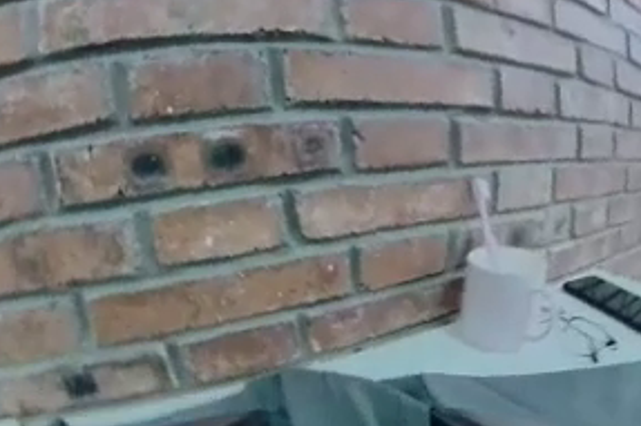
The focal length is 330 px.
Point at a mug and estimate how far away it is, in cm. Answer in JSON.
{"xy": [503, 293], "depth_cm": 30.6}
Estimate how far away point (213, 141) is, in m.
0.24
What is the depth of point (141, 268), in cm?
24.5
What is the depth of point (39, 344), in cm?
22.1
